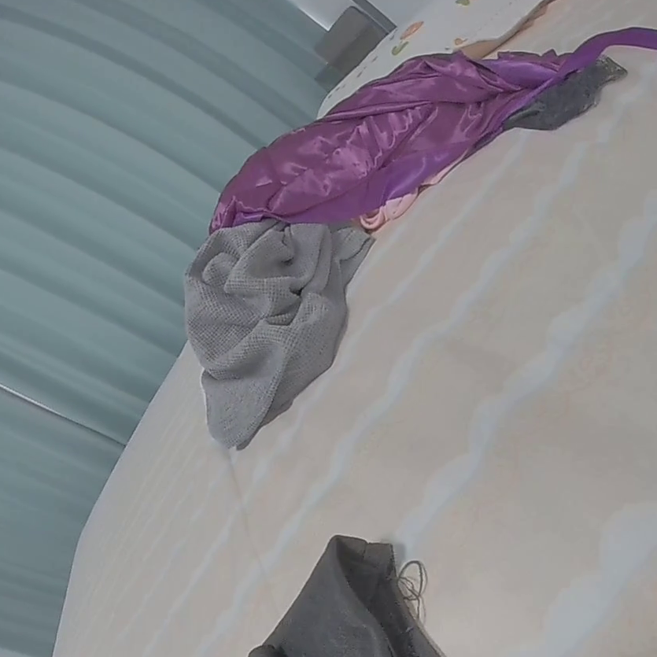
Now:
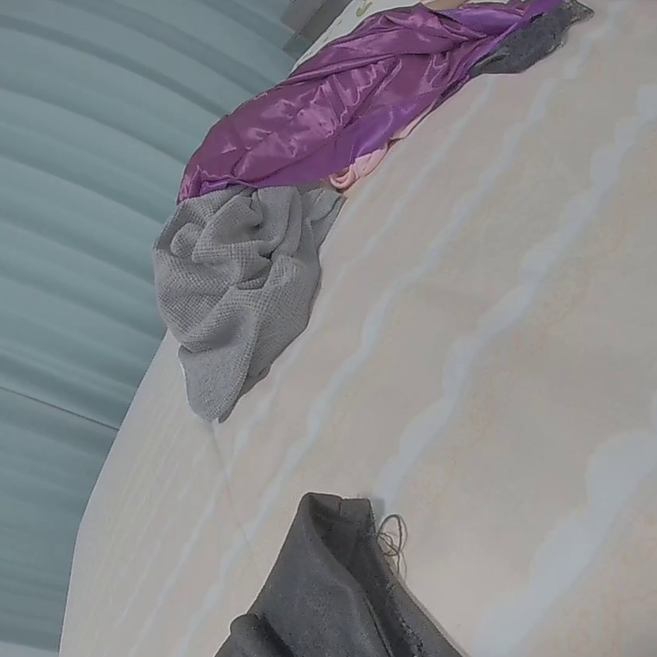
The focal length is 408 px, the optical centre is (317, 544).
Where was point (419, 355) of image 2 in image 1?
[446, 408]
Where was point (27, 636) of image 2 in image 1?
[19, 642]
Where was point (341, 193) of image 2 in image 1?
[370, 233]
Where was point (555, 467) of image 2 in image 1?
[571, 530]
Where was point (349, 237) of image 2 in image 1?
[377, 280]
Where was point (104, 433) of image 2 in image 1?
[110, 445]
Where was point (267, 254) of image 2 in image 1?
[297, 291]
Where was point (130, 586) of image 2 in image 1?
[134, 603]
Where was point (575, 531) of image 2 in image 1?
[587, 591]
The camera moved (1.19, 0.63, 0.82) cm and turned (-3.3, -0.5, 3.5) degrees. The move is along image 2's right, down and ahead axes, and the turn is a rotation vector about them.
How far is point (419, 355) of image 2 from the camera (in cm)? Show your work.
In image 1: (446, 408)
Lens distortion: too large to triangulate
Depth by eye: about 16.8 cm
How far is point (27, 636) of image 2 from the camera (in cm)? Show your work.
In image 1: (19, 642)
Lens distortion: too large to triangulate
Depth by eye: about 210.3 cm
